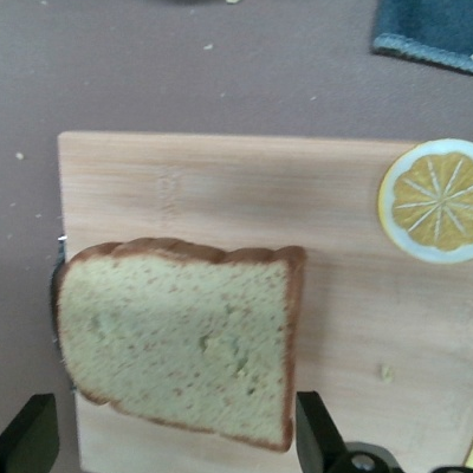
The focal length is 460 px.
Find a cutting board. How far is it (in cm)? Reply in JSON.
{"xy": [402, 335], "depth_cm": 23.5}
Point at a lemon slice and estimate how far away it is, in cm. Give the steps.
Pixel: (447, 196)
Edges: (447, 138), (447, 263)
Size in the image = 263 - 138 = 125 px
Actual size ≈ 5.9 cm
Depth = focal length × actual size / size in the image = 460 × 5.9 / 125 = 21.7 cm
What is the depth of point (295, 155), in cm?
22.9
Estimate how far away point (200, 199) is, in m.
0.250
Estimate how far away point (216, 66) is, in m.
0.242
